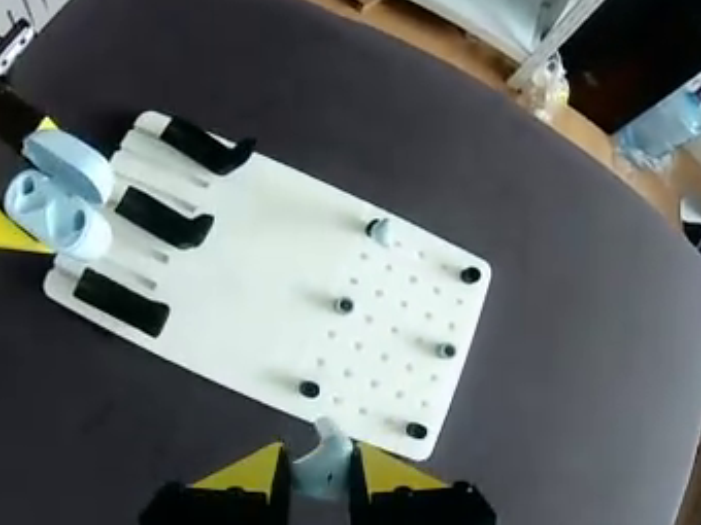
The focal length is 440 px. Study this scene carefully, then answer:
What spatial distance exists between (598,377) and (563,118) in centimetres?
139.1

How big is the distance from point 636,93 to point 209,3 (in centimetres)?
157.0

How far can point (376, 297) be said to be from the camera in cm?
30.2

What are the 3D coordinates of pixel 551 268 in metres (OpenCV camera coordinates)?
(0.176, 0.003, 0.355)

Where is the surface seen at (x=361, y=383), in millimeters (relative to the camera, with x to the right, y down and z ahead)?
(8, 81, 285)

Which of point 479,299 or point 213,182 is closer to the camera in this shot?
point 213,182

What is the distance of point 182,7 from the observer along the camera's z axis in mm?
338

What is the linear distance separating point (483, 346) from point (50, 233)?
0.960 ft

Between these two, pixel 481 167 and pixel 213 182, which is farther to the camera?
pixel 481 167

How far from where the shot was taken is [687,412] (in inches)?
14.49

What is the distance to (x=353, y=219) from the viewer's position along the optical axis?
1.026ft

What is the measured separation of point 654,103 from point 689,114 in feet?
0.477

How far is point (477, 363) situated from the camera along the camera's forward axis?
315 mm

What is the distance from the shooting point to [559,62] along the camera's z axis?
4.219ft

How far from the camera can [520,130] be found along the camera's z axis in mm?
388

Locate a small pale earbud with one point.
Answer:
(324, 470)

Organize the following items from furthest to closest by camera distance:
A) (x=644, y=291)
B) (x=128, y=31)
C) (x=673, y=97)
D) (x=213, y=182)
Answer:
(x=673, y=97), (x=644, y=291), (x=128, y=31), (x=213, y=182)

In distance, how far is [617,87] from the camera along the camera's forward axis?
131.9cm
